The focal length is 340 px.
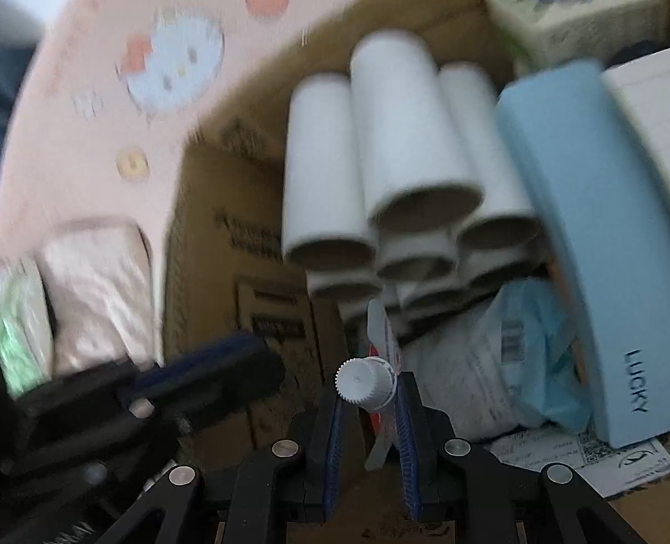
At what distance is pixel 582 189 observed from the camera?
0.323ft

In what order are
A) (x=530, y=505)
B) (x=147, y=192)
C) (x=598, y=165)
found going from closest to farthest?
1. (x=530, y=505)
2. (x=598, y=165)
3. (x=147, y=192)

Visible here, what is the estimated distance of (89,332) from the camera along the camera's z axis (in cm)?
53.1

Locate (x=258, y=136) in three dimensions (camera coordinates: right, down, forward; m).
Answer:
(-0.050, -0.086, 0.201)

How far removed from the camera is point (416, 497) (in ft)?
0.21

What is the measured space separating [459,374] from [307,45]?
20.2cm

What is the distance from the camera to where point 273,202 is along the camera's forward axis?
229mm

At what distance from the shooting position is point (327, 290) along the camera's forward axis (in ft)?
0.60

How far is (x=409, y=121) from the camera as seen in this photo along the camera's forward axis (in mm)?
131

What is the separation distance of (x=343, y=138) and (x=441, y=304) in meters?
0.11

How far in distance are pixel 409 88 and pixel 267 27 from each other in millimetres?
376

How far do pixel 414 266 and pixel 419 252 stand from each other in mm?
16

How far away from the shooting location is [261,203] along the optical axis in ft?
0.72

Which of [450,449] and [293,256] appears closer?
[450,449]

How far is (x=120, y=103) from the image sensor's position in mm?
417

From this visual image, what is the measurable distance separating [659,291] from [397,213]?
112 millimetres

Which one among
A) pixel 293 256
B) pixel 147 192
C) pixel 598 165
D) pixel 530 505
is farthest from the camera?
pixel 147 192

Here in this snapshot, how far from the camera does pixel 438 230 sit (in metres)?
0.14

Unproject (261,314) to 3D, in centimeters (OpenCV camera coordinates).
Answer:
(-4.2, 2.4, 19.1)

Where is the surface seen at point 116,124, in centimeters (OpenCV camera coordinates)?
(-36.8, -24.8, 44.3)

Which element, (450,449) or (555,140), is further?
(555,140)

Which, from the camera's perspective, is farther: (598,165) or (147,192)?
(147,192)
